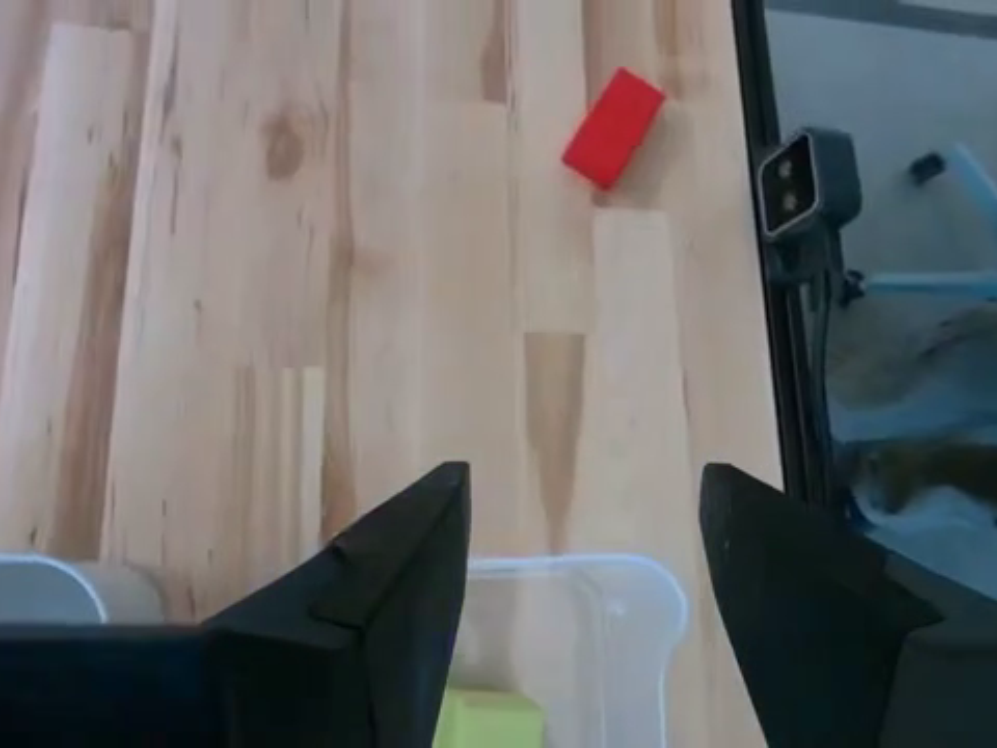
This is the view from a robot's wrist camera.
Operator: Is the red block seen at 611,131 more than 2 cm in width? Write 1 for yes and 0 for no.
Robot: 1
Operator: Which lies at the greater depth: the yellow-green block seen at 487,717 or the red block seen at 611,131? Tell me briefly.
Robot: I think the red block.
